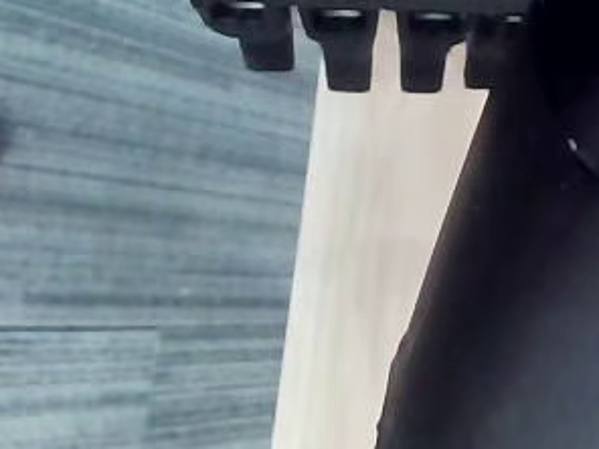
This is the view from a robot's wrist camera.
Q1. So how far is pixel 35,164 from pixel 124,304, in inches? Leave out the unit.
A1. 5.2

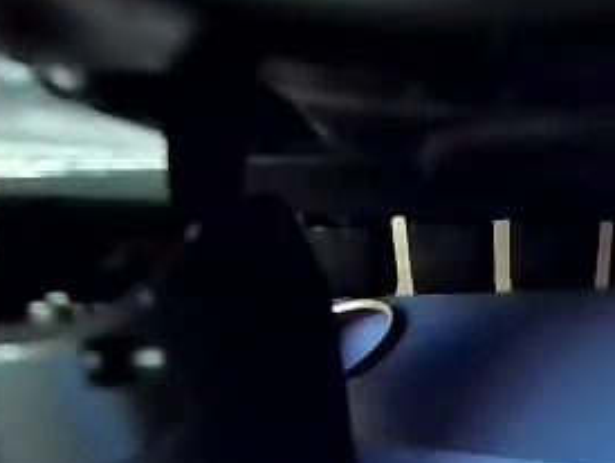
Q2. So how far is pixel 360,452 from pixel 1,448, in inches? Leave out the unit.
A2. 1.3

